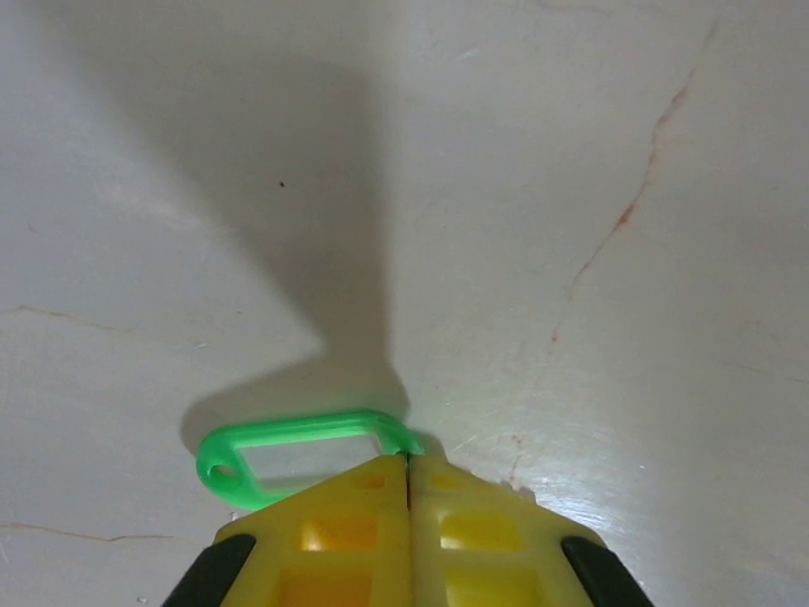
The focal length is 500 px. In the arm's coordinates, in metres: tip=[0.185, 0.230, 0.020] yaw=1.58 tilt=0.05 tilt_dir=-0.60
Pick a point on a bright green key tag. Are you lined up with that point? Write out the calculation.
Bright green key tag: at (297, 445)
Where the gripper would land: (410, 455)
Offset right in the picture ≈ -0.024 m
Offset up in the picture ≈ 0.000 m
Picture right, in the arm's axes = (cos(yaw), sin(yaw)) = (cos(1.58), sin(1.58)) = (-0.009, 1.000)
Picture up, in the arm's axes = (-sin(yaw), cos(yaw)) = (-1.000, -0.009)
Move = offset right · picture right + offset up · picture up = -0.024 · (-0.009, 1.000) + 0.000 · (-1.000, -0.009) = (0.000, -0.024) m
New position = tip + move = (0.185, 0.230) + (0.000, -0.024) = (0.185, 0.206) m
Length of the move = √(0.000² + (-0.024)²) = 0.024 m
Lined up (within 0.02 m)? 0.024 ≥ 0.02, so no
